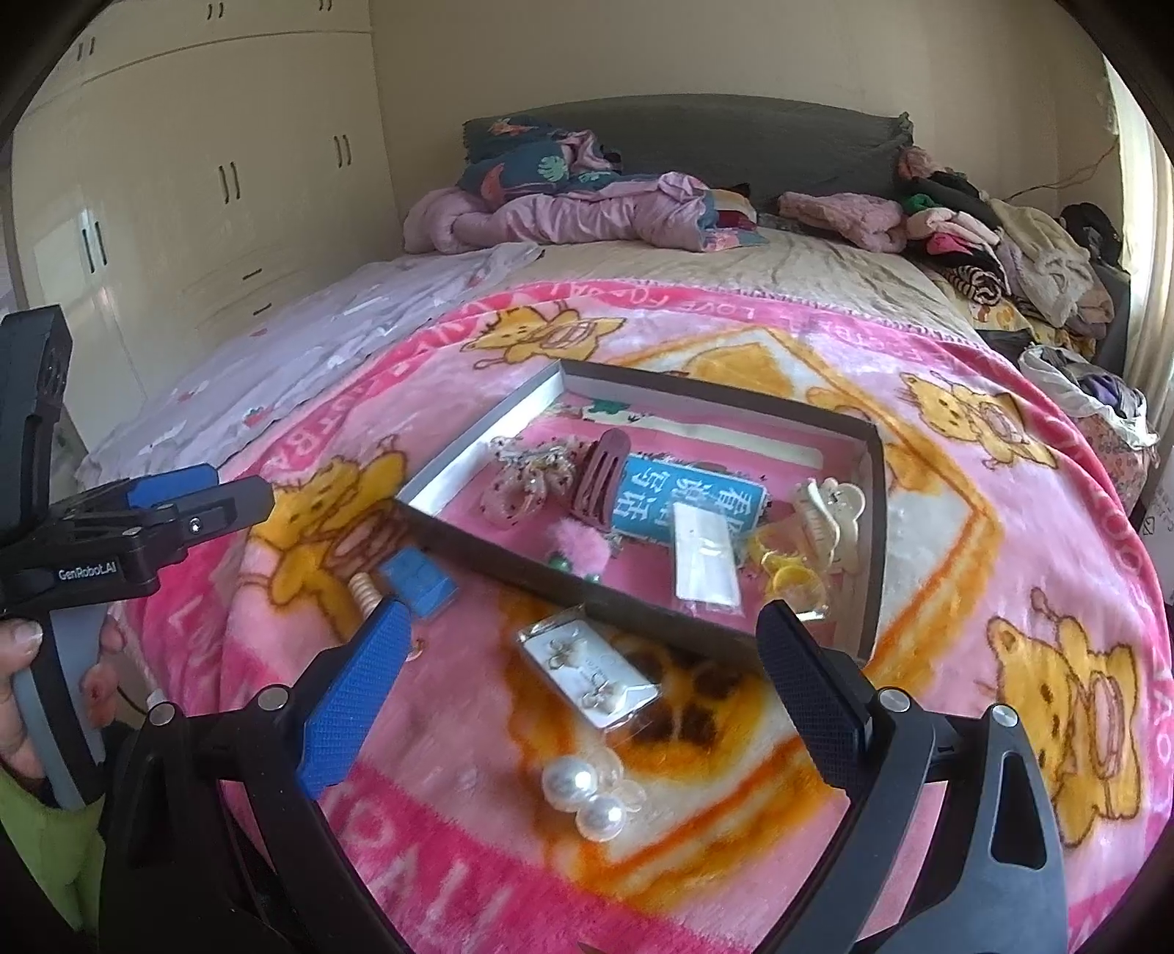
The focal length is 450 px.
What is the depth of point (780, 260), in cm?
99.4
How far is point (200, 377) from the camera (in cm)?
77.7
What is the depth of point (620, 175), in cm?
119.9
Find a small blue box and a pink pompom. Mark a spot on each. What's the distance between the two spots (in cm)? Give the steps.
Small blue box: at (417, 581), depth ≈ 25.3 cm
Pink pompom: at (580, 544), depth ≈ 25.2 cm
Gap in the image plane ≈ 10.0 cm
Depth gap = 25.3 - 25.2 = 0.1 cm
Straight-line distance = √(gap in the image plane² + depth gap²) = √(10.0² + 0.1²) = 10.0 cm
